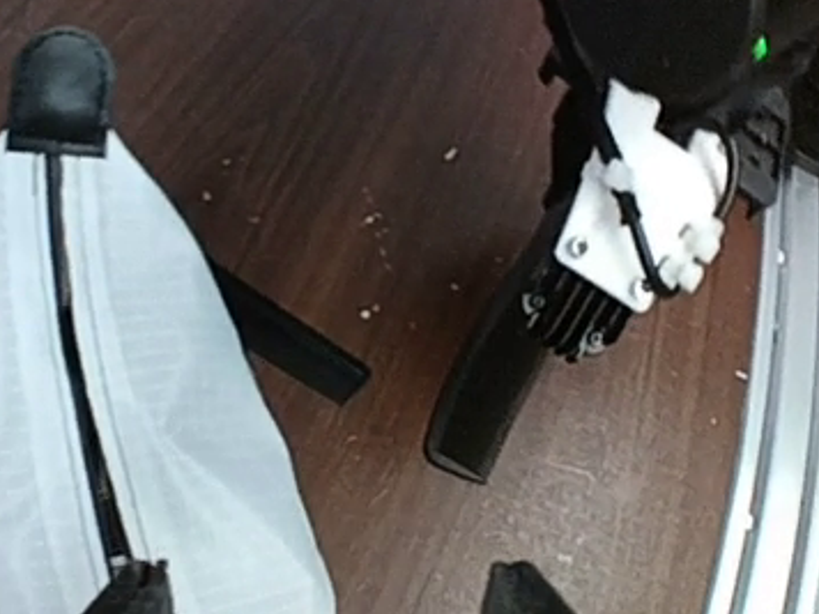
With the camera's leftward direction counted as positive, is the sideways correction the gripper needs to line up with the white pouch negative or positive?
Positive.
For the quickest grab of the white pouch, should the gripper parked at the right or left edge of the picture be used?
Left.
